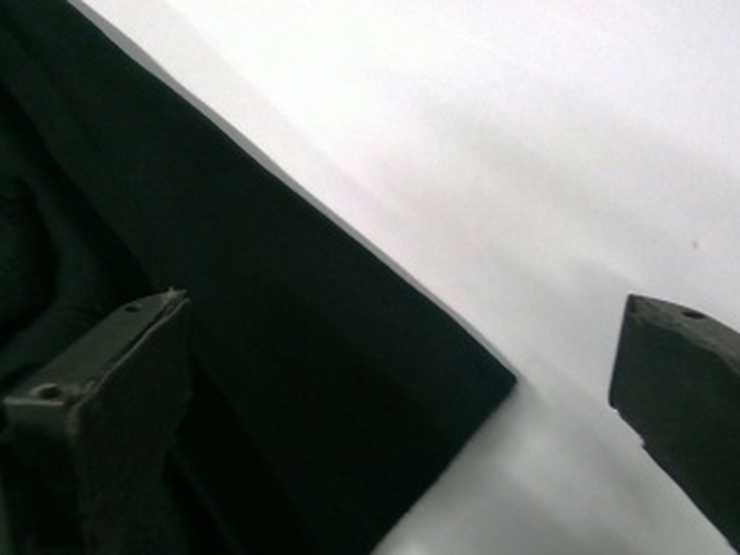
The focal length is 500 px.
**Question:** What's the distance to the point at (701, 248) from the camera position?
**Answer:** 0.127 m

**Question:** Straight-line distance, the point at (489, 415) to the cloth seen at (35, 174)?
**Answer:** 0.158 m

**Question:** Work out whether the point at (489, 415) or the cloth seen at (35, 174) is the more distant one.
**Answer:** the cloth seen at (35, 174)

